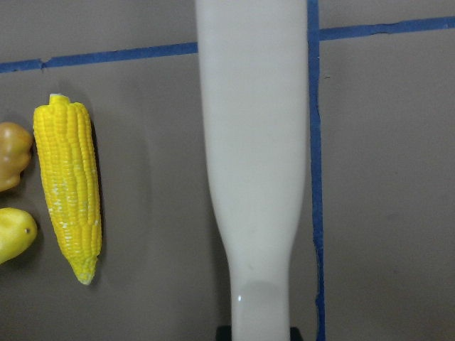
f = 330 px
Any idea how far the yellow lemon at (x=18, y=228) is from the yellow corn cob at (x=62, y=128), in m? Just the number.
0.121
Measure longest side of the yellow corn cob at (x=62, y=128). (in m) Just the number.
0.191
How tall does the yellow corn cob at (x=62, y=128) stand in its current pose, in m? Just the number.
0.047
